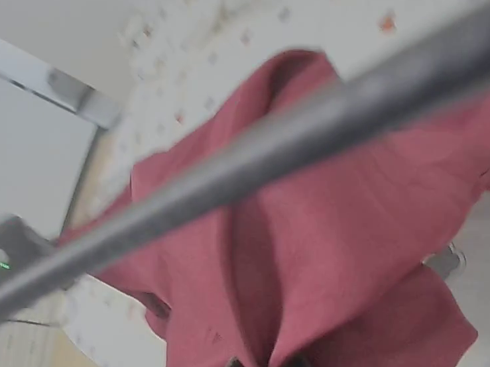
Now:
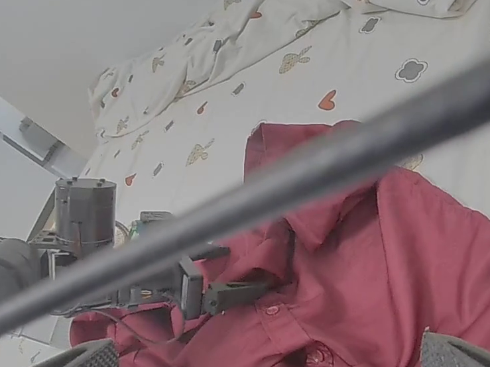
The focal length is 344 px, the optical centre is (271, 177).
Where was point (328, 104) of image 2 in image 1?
[388, 25]
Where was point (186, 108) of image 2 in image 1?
[228, 38]
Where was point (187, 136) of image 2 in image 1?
[236, 67]
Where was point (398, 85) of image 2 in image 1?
[460, 3]
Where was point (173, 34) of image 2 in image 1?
out of view
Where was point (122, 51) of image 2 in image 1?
out of view
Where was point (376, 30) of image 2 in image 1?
out of view
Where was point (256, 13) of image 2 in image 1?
out of view
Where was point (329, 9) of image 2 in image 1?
out of view
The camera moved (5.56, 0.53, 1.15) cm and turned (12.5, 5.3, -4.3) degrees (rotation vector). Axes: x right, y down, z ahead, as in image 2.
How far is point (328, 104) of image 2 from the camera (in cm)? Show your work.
Same point in image 1: (388, 25)
Lens distortion: too large to triangulate
Depth: about 53.7 cm
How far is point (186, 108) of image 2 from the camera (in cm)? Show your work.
Same point in image 1: (228, 38)
Lens distortion: too large to triangulate
Depth: about 95.8 cm
